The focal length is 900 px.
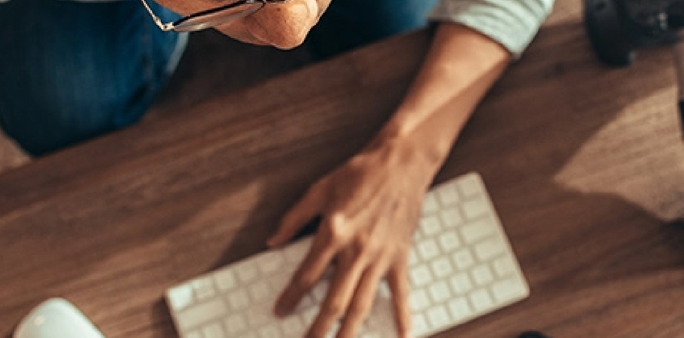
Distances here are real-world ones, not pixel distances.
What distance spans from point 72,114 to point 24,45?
8 centimetres

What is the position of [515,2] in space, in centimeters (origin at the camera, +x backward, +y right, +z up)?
(-82, 16, 15)

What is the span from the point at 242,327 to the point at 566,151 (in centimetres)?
33

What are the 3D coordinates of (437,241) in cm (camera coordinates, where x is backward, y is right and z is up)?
(-80, 9, -6)

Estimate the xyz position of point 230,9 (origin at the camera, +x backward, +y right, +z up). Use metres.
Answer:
(-0.56, -0.07, 0.10)

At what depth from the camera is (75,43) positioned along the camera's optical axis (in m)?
1.01

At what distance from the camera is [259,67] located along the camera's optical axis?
1202 mm

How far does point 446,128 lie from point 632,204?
7.1 inches

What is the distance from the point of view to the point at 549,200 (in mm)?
798

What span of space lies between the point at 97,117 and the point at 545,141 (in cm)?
50

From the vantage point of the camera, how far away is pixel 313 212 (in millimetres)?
806

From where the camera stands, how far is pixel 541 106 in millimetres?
820

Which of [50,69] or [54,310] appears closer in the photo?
[54,310]

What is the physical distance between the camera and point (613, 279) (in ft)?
2.54

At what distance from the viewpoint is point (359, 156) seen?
2.68 ft

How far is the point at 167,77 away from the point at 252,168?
0.36m

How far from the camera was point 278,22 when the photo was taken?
22.8 inches

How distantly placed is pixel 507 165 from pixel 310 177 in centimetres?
18

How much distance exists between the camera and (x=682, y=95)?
2.41 feet

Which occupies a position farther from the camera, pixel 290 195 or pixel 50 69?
pixel 50 69
